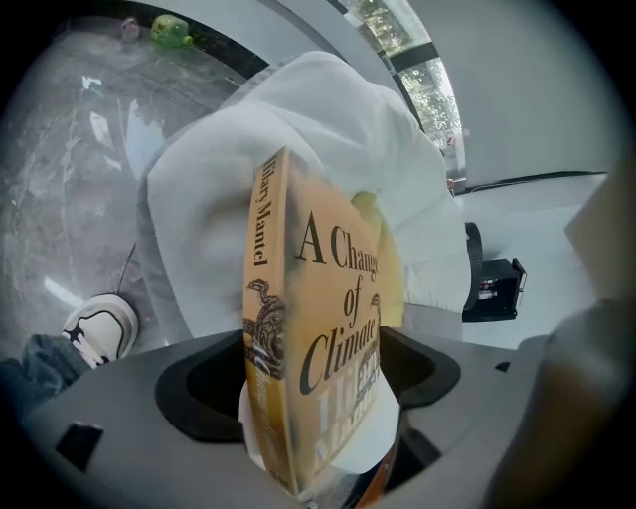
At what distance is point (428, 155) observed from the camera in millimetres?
319

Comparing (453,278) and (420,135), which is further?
(453,278)

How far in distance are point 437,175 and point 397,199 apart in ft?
0.644

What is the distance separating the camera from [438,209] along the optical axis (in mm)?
407

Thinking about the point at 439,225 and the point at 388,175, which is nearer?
the point at 388,175

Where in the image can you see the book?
[318,327]

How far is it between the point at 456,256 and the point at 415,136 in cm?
43.7

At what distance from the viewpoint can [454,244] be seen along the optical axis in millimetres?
436

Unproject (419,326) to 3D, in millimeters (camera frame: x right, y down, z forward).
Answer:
(304, 209, 373)

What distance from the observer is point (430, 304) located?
1.348ft

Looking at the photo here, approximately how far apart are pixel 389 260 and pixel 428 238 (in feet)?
0.688

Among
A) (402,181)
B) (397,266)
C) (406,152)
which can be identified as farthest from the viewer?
(397,266)

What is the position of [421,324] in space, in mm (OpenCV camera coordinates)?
(313, 205, 375)

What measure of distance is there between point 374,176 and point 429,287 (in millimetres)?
399

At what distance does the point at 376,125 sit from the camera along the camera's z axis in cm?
18.4

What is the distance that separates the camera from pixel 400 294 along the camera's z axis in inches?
15.56

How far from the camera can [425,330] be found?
0.364 metres

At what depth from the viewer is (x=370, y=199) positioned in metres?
0.303
